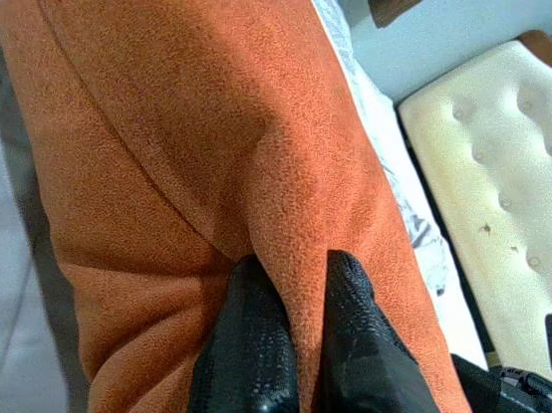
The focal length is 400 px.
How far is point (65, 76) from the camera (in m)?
0.12
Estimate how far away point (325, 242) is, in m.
0.07
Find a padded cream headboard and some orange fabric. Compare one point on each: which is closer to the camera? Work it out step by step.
Padded cream headboard: at (512, 261), depth ≈ 103.9 cm
Orange fabric: at (198, 138), depth ≈ 9.5 cm
Comparison: 9.5 < 103.9
Closer to the camera: orange fabric
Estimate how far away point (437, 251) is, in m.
0.61
